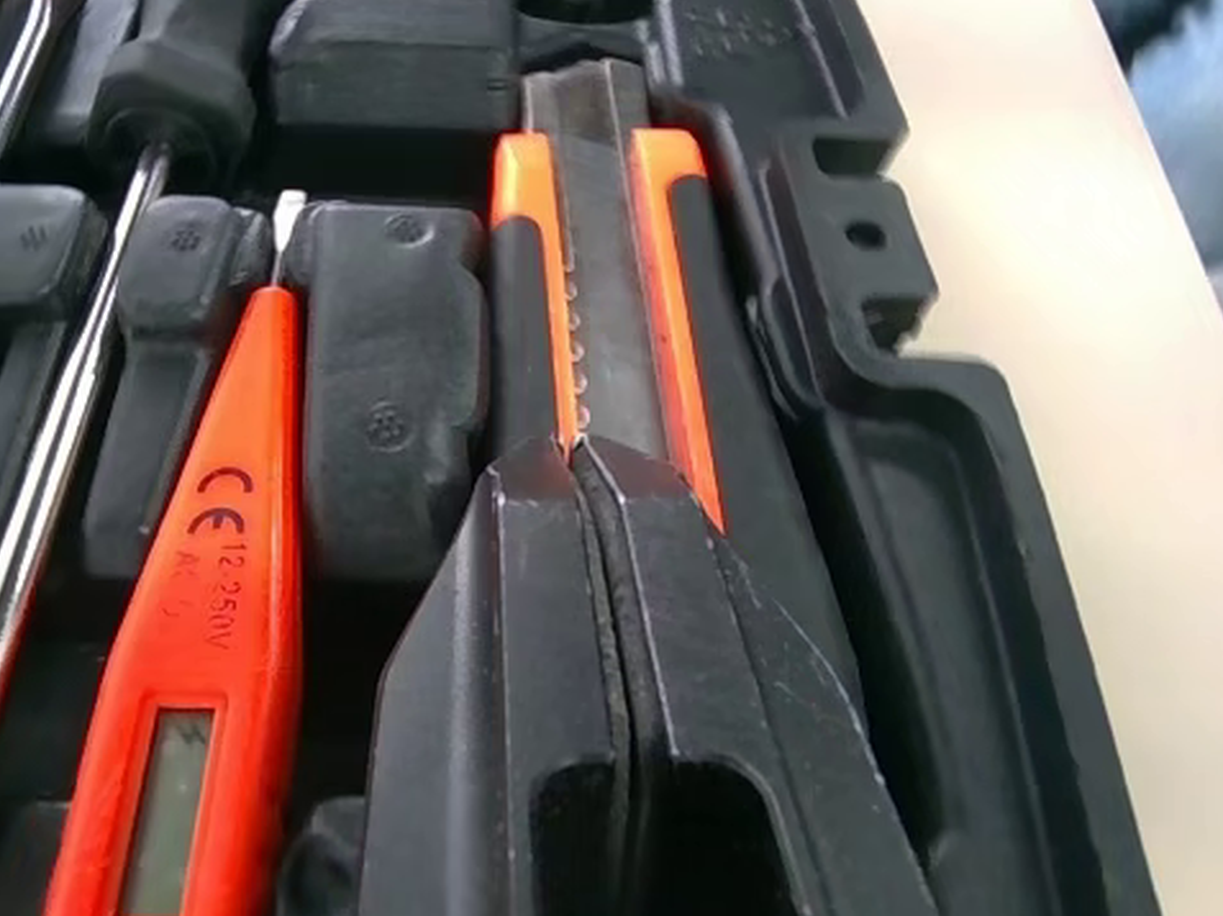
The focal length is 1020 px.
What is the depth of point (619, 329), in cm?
12.6
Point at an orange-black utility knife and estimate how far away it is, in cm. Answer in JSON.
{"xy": [598, 291], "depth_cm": 12.9}
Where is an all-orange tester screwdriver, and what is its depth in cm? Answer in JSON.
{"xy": [196, 647], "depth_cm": 9.5}
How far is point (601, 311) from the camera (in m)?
0.127
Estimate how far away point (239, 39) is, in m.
0.146
